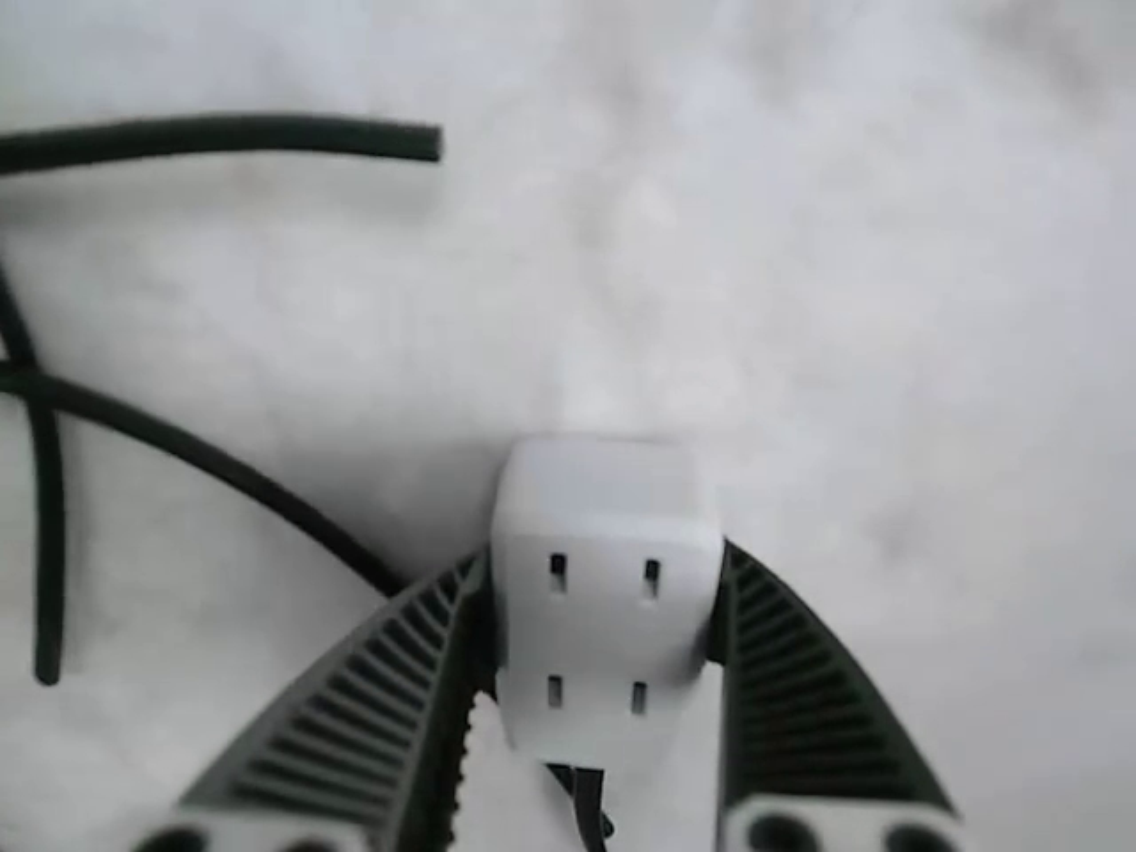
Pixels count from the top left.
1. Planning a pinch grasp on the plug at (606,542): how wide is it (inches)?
Something like 1.2 inches.
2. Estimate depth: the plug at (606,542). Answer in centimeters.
It's roughly 11.0 centimeters from the lens.
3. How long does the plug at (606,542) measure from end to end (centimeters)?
Around 5.4 centimeters long.
